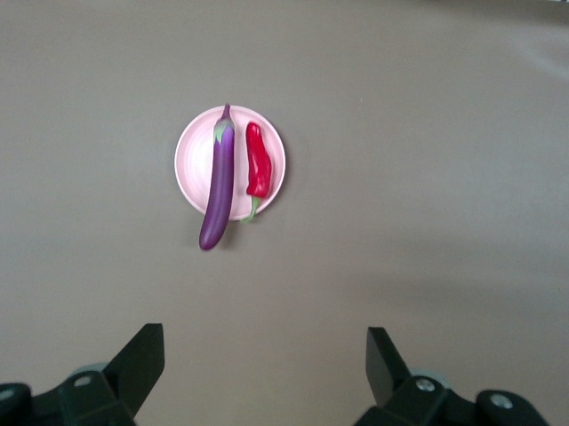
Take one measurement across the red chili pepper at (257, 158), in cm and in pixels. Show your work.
Real size ≈ 14.3 cm
Edges: (256, 209), (259, 127)
Apparent size = √((259 - 256)² + (209 - 127)²) = 82 px
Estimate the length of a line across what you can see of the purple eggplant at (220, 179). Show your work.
Real size ≈ 23.1 cm
Edges: (211, 248), (230, 114)
Apparent size = √((230 - 211)² + (248 - 114)²) = 135 px
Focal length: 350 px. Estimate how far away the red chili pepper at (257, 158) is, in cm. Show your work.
Distance from the camera = focal length · real size / apparent size = 350 · 14.3 / 82 = 61.0 cm
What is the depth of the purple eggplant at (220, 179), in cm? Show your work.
Distance from the camera = focal length · real size / apparent size = 350 · 23.1 / 135 = 59.9 cm
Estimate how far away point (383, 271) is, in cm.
62.9
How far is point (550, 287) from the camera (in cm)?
61.1
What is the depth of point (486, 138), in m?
0.600
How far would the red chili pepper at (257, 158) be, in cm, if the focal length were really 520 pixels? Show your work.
Distance from the camera = focal length · real size / apparent size = 520 · 14.3 / 82 = 90.7 cm
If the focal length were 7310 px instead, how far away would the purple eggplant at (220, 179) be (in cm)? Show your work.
Distance from the camera = focal length · real size / apparent size = 7310 · 23.1 / 135 = 1250.8 cm
